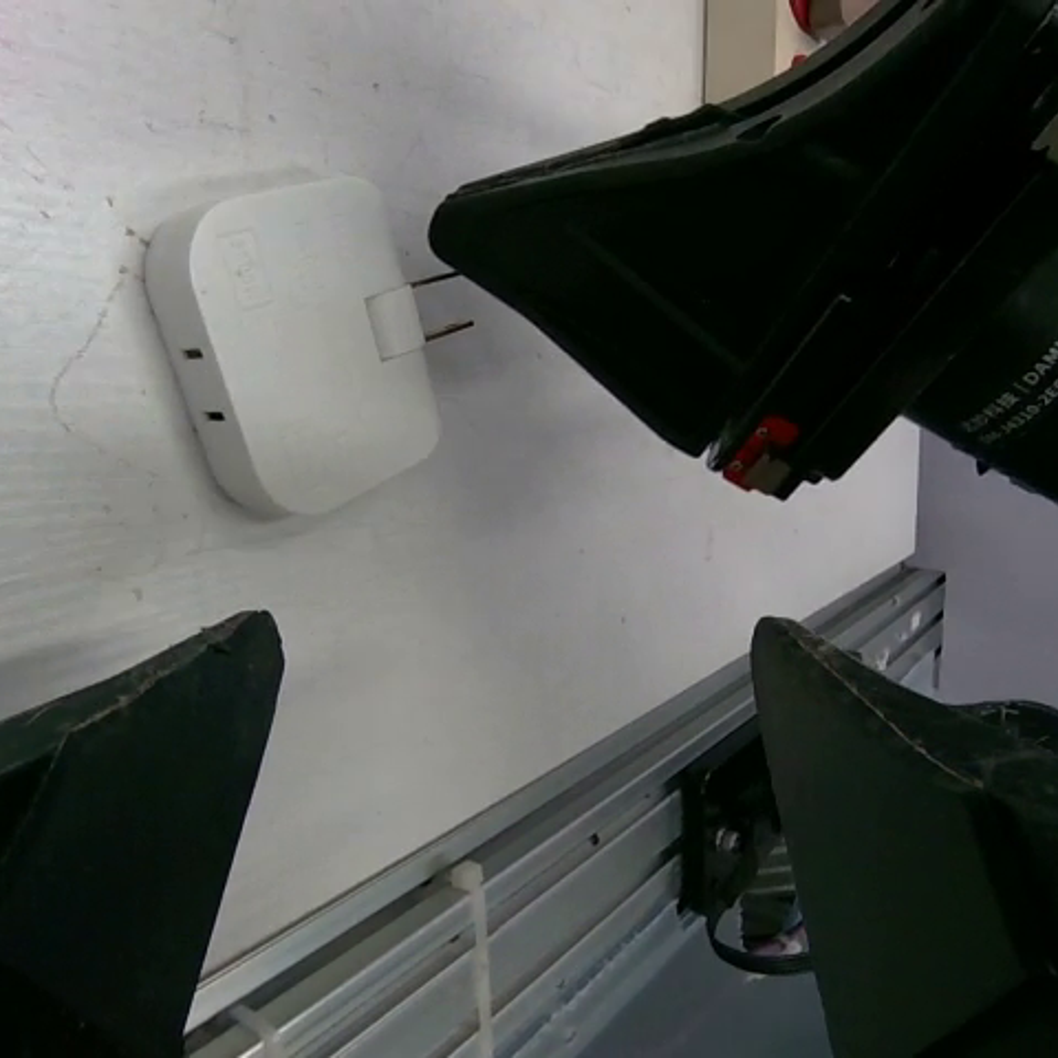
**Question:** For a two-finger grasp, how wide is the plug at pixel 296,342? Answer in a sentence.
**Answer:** It's about 5.6cm across.

